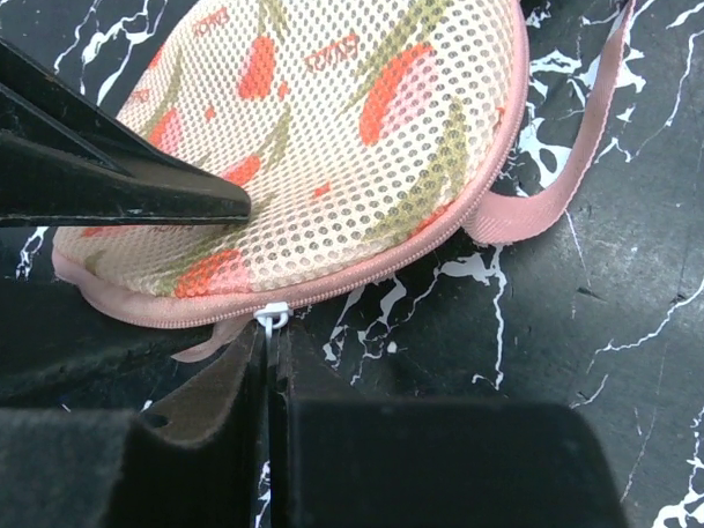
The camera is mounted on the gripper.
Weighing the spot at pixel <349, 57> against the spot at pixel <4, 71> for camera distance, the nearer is the spot at pixel <4, 71>.
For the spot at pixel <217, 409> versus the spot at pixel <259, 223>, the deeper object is the spot at pixel <259, 223>.
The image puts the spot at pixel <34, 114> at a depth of 10.4 centimetres.
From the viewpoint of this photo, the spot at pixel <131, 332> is 13.0 centimetres away.
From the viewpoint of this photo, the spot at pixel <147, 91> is 18.8 centimetres away.
